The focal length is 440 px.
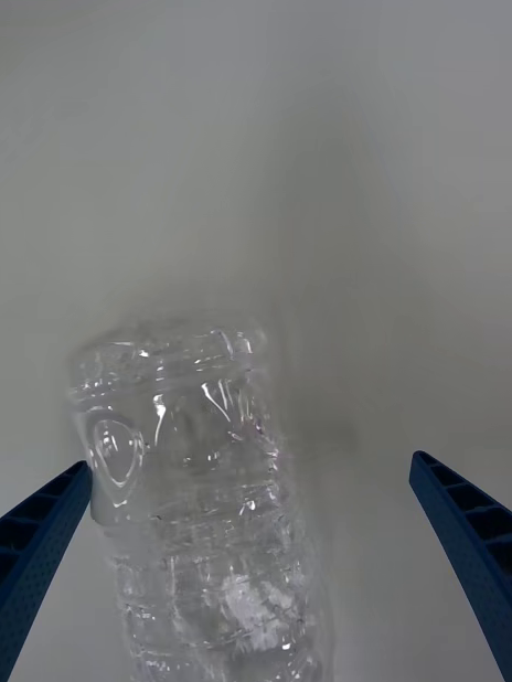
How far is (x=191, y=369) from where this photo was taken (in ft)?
0.56

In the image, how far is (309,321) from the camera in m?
0.17

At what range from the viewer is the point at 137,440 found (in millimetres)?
169

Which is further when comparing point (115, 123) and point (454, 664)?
point (115, 123)

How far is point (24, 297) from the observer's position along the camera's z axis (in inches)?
7.05

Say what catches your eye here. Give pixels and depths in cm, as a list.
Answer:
- bottle [192, 510]: 16.4 cm

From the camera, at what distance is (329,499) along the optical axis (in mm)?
160

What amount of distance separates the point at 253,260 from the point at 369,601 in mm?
134

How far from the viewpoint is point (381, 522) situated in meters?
0.16

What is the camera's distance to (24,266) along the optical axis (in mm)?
180

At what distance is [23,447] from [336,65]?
0.651 feet

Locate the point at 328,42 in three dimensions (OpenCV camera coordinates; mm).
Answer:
(29, -119, 172)

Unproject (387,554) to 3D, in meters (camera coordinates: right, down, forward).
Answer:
(0.048, 0.078, 0.156)

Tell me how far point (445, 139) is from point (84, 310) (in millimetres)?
156

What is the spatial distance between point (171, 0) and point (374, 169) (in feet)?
0.37

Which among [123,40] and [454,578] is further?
[123,40]

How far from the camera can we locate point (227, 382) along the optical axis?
0.17m
